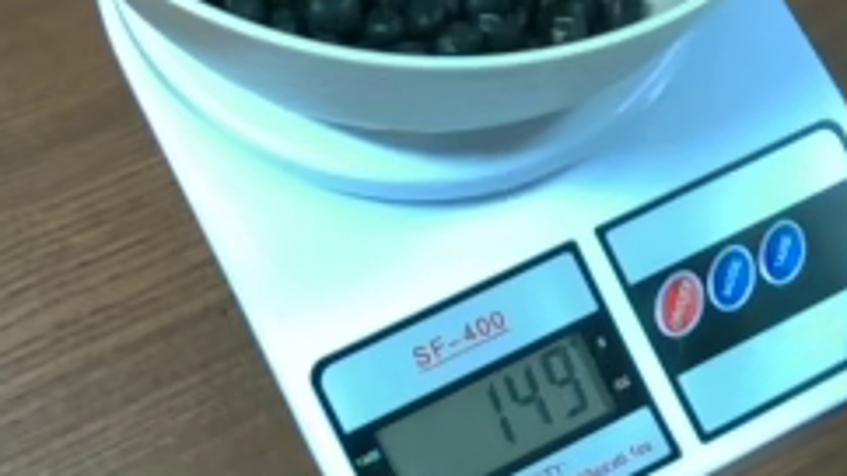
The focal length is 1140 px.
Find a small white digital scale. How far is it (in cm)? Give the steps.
Location: (544, 344)
Endpoints: (245, 313), (802, 35)
Size in the image = sqrt((802 - 245)^2 + (313 - 35)^2) = 623 px
True size: about 15.0 cm
Distance from the camera = focal length * true size / size in the image = 1140 * 15.0 / 623 = 27.4 cm
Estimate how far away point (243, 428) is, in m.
0.27
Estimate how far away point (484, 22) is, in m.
0.23
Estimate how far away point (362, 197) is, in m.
0.25
